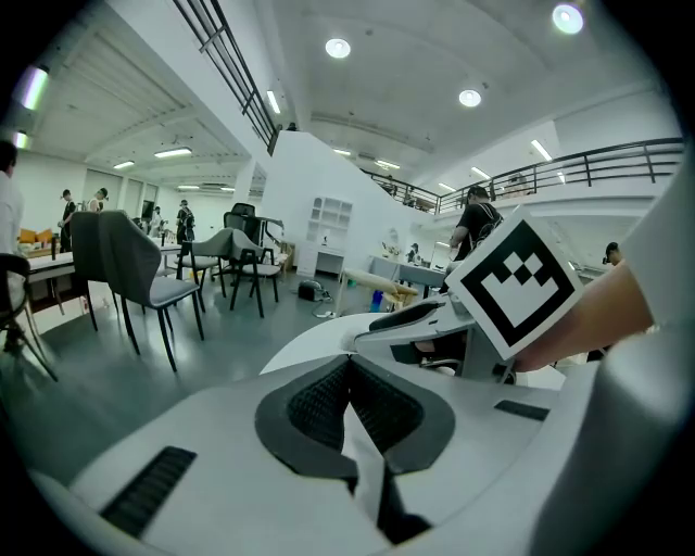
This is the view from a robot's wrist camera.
how much further is the spot at pixel 397,220 than the spot at pixel 387,288 from the cam
Use meters. Just the number. 3.63
I'm trying to figure out if the spot at pixel 338,306 or the spot at pixel 462,169 is closer to the camera. Which? spot at pixel 338,306
Let me know whether the spot at pixel 227,346 is farther from the camera than 0.4 meters. (yes/no) Yes.
What's the camera depth reading for the spot at pixel 270,133, in meters? Just the number. 3.39
